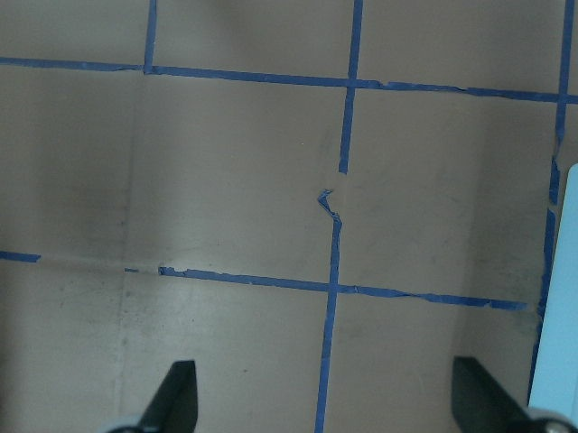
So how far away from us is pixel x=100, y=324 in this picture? around 51.1 centimetres
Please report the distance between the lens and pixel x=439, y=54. around 47.0 centimetres
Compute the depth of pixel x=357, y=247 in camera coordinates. around 48.5 centimetres
